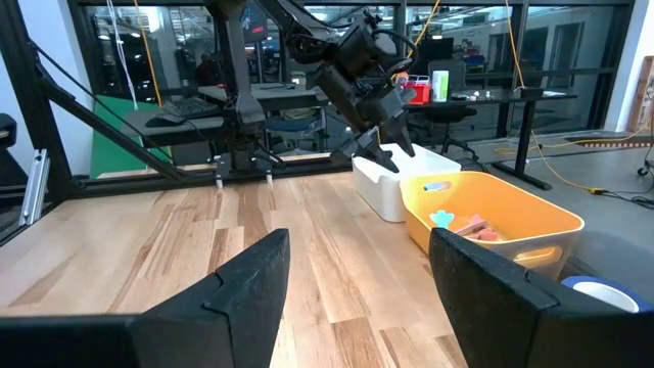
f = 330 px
Q1. fingers to the orange bin at (523, 224) how far
Report lengths in inches. Just the number.
A1. 15.5

